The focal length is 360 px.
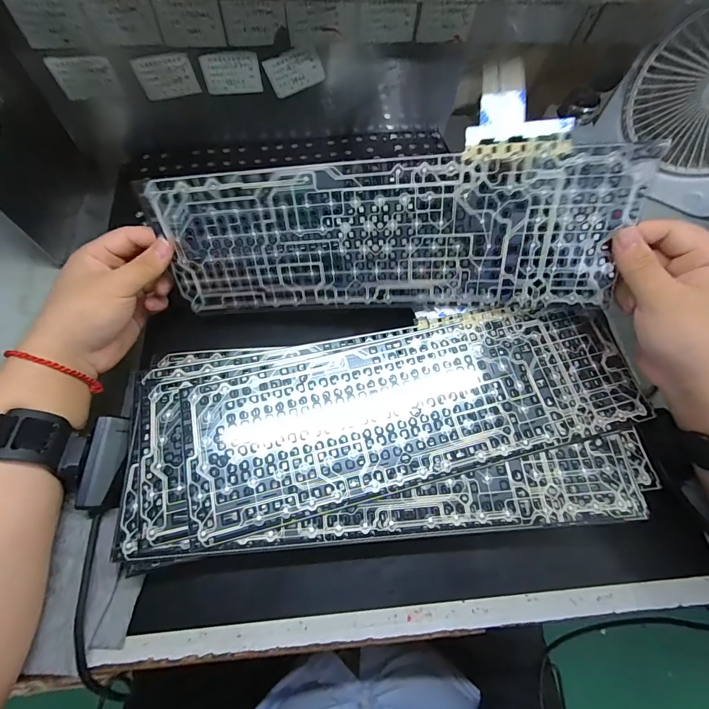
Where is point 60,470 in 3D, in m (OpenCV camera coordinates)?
(-0.212, 0.084, 0.259)

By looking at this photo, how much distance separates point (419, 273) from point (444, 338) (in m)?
0.060

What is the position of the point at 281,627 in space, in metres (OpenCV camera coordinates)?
(-0.053, 0.196, 0.258)

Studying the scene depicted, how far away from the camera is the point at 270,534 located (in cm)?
25.0

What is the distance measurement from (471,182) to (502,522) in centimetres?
24.8

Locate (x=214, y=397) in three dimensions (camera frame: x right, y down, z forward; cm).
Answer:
(-11.3, 3.4, 28.8)

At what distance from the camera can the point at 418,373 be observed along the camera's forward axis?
0.301m

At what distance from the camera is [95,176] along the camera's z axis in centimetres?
46.4

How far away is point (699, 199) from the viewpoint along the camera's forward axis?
1.446 ft

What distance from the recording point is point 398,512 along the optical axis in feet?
0.855

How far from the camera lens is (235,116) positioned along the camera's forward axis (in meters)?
0.478

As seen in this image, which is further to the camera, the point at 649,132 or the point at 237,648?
the point at 649,132

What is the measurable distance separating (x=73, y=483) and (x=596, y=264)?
43.0cm

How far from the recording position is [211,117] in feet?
1.561

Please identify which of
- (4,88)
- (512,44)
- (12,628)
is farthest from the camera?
(512,44)

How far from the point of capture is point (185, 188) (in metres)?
0.274

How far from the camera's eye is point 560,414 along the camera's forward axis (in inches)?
11.40

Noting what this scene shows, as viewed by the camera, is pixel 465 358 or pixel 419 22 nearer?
pixel 465 358

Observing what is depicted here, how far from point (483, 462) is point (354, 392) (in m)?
0.114

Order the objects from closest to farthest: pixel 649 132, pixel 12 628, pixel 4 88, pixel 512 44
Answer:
pixel 12 628, pixel 4 88, pixel 649 132, pixel 512 44

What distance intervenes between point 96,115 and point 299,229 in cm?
37.2

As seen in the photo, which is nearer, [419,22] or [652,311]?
[652,311]

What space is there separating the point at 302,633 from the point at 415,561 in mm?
96
